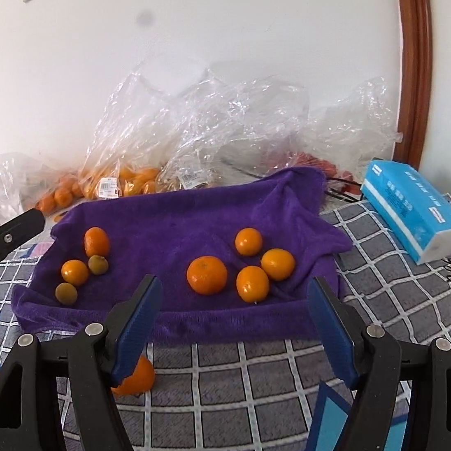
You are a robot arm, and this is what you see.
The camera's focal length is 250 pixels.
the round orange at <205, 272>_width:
4 centimeters.
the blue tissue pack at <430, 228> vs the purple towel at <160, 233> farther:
The purple towel.
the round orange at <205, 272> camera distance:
24 centimeters.
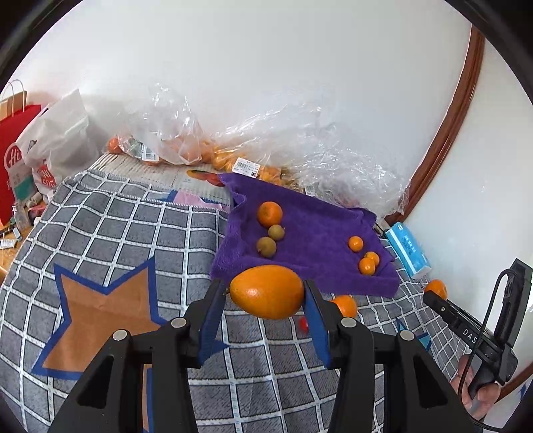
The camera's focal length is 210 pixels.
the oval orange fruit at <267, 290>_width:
4 centimeters.
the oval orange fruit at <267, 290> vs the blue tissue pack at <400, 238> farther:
The blue tissue pack.
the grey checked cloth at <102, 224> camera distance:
21 centimeters.
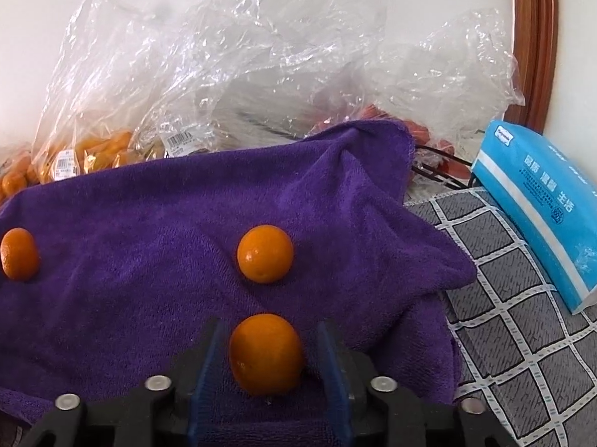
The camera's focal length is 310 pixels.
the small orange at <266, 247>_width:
3 centimeters.
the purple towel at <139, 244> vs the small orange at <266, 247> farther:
The purple towel.
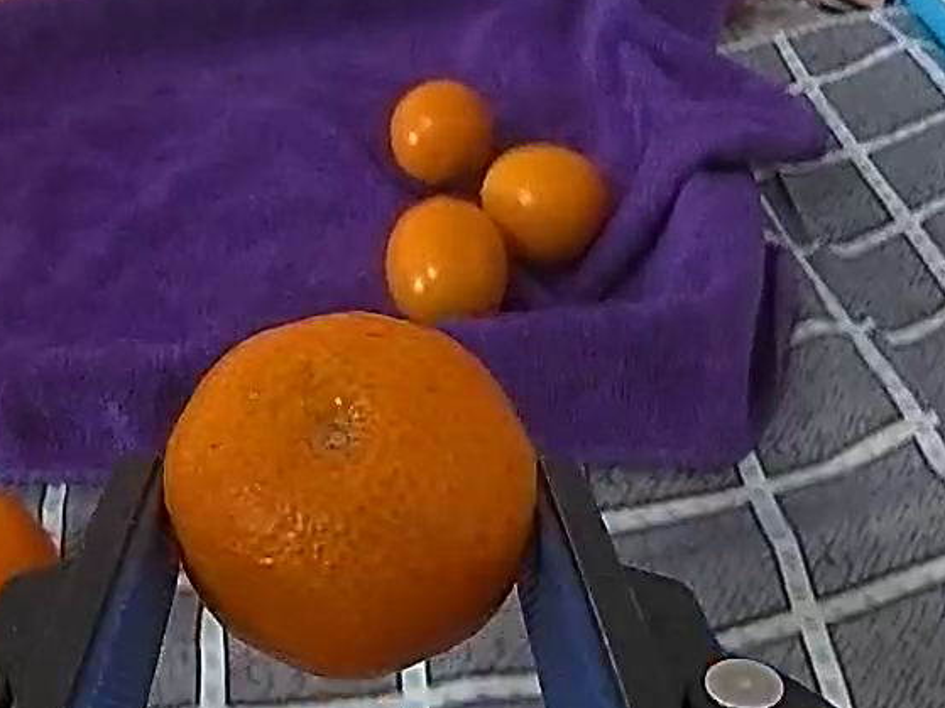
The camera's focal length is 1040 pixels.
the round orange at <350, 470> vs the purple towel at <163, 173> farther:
The purple towel.
